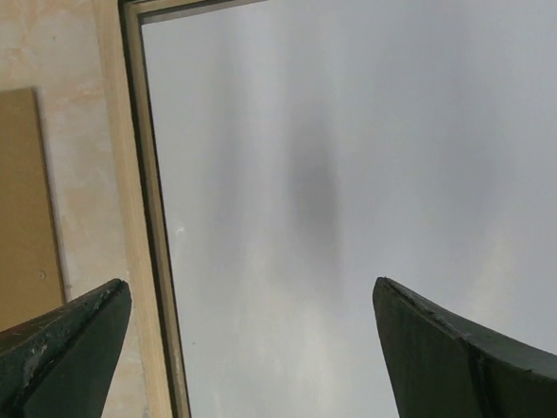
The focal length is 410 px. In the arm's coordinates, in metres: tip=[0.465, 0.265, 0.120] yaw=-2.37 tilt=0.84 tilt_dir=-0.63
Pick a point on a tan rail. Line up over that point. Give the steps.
Tan rail: at (130, 189)
Spot straight below the gripper: (283, 257)
Error right in the image ≈ -0.085 m
Error up in the image ≈ 0.039 m
Image right, in the arm's axes = (cos(yaw), sin(yaw)) = (cos(-2.37), sin(-2.37)) = (-0.717, -0.697)
Image up, in the arm's axes = (-sin(yaw), cos(yaw)) = (0.697, -0.717)
Move = error right * image right + error up * image up = -0.085 * (-0.717, -0.697) + 0.039 * (0.697, -0.717) = (0.088, 0.031) m
New position = tip + move = (0.465, 0.265) + (0.088, 0.031) = (0.553, 0.296) m
Distance to move = sqrt(0.088^2 + 0.031^2) = 0.093 m
Lined up already (within 0.02 m)? 0.093 >= 0.02, so no
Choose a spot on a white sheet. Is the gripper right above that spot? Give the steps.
White sheet: at (428, 170)
Spot straight below the gripper: (283, 257)
Error right in the image ≈ 0.081 m
Error up in the image ≈ 0.051 m
Image right, in the arm's axes = (cos(yaw), sin(yaw)) = (cos(-2.37), sin(-2.37)) = (-0.717, -0.697)
Image up, in the arm's axes = (-sin(yaw), cos(yaw)) = (0.697, -0.717)
Move = error right * image right + error up * image up = 0.081 * (-0.717, -0.697) + 0.051 * (0.697, -0.717) = (-0.023, -0.093) m
New position = tip + move = (0.465, 0.265) + (-0.023, -0.093) = (0.442, 0.172) m
Distance to move = sqrt((-0.023)^2 + (-0.093)^2) = 0.096 m
Lined up (within 0.02 m)? 0.096 >= 0.02, so no
